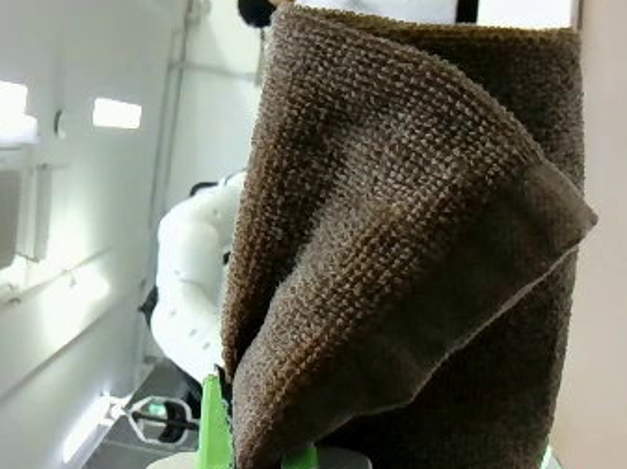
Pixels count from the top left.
Do you think pixel x=162, y=10 or the brown cloth located at x=408, y=287 is closer to the camera?
the brown cloth located at x=408, y=287
I want the one farther from the camera, pixel x=235, y=451 or pixel x=23, y=445.
pixel x=23, y=445
Looking at this photo, is pixel x=506, y=49 or pixel x=129, y=47 farther from where the picture was taken?
pixel x=129, y=47
